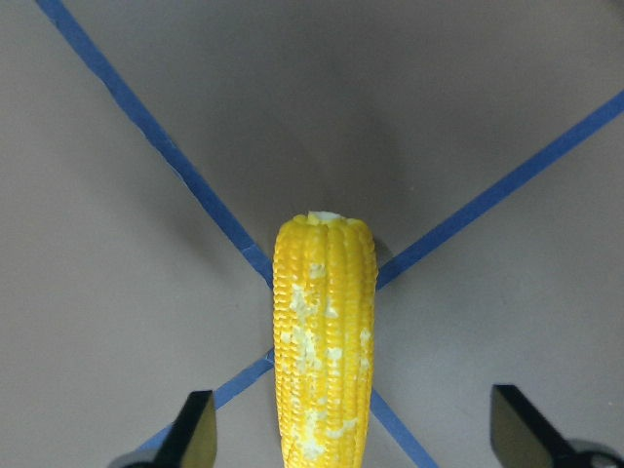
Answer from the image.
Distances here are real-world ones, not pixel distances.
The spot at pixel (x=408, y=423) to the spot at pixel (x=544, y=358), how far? Approximately 8.8 cm
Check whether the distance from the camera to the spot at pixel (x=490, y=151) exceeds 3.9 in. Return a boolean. True
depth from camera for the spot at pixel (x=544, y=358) Approximately 26.1 cm
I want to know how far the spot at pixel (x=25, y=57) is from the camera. Approximately 22.5 cm
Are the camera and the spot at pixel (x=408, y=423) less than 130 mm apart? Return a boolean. False
